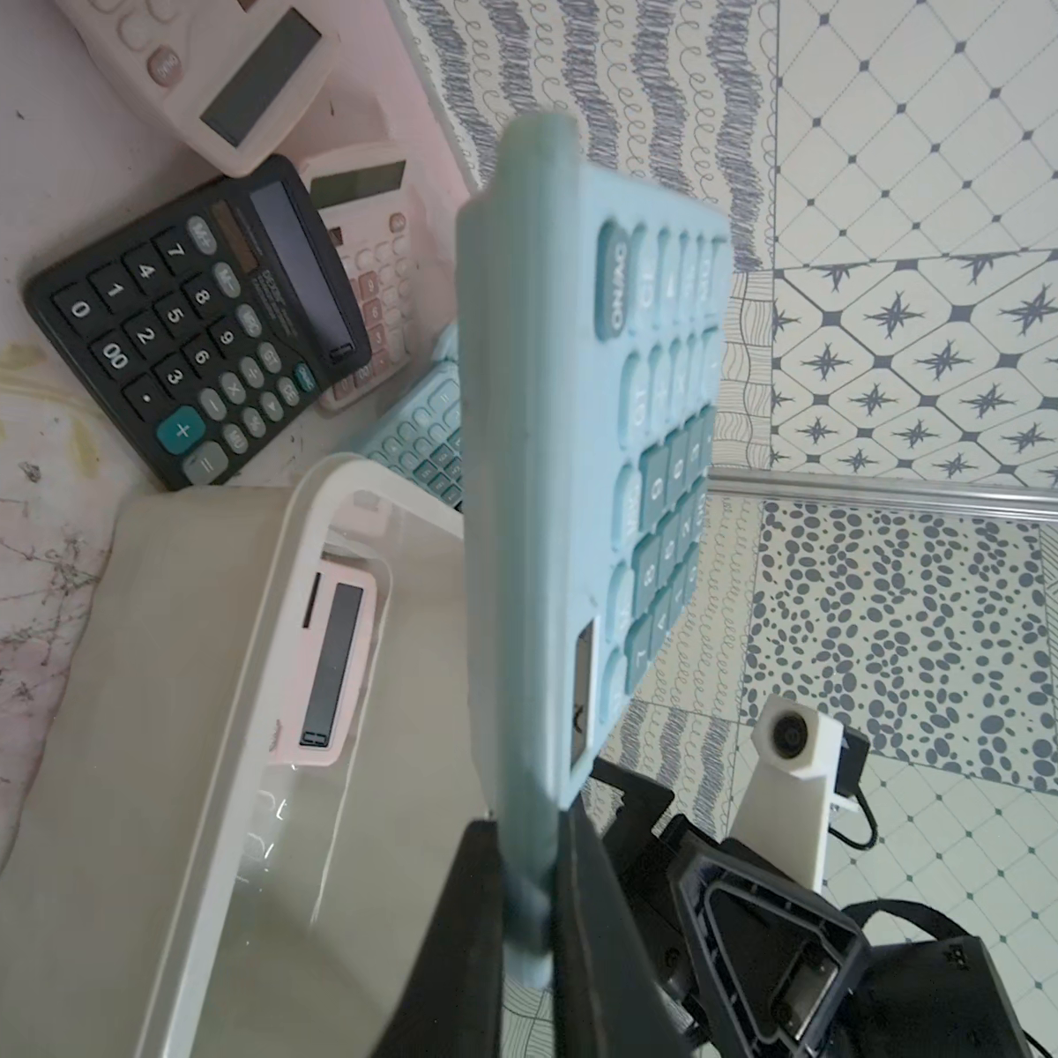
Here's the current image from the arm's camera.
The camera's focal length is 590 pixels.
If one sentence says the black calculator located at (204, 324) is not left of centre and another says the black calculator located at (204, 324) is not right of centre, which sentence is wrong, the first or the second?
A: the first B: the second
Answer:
A
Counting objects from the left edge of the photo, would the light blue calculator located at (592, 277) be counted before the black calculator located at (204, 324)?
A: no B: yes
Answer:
A
